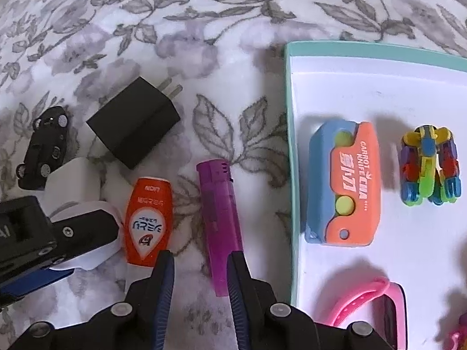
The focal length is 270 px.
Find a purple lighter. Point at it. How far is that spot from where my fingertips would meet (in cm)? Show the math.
Where the fingertips would meet: pixel (199, 261), depth ≈ 12.9 cm
Purple lighter: pixel (223, 233), depth ≈ 15.0 cm
Forward = object depth - fingertip depth = 15.0 - 12.9 = 2.1 cm
Right of the fingertips ≈ 1.3 cm
Down from the fingertips ≈ -1.0 cm
Total distance = sqrt(forward^2 + right^2 + down^2) = sqrt(2.1^2 + 1.3^2 + (-1.0)^2) = 2.7 cm
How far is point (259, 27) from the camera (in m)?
0.19
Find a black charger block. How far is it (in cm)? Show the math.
Pixel: (136, 118)
Edge pixels: (107, 147), (164, 94)
Size in pixels = sqrt((164 - 107)^2 + (147 - 94)^2) = 78 px
Physical size ≈ 4.9 cm
Depth = focal length * physical size / size in pixels = 270 * 4.9 / 78 = 17.0 cm
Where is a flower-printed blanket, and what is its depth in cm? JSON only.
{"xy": [205, 12], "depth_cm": 21.1}
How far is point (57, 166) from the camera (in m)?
0.19
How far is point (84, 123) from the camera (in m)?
0.21
